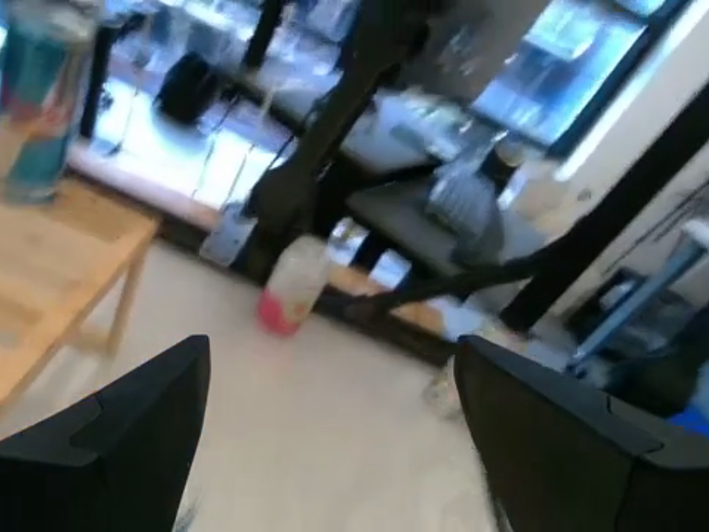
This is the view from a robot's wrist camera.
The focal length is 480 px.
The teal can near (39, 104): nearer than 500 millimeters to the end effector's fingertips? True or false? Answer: true
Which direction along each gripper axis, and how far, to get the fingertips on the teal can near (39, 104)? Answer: left by 176 millimeters, up by 52 millimeters, forward by 238 millimeters
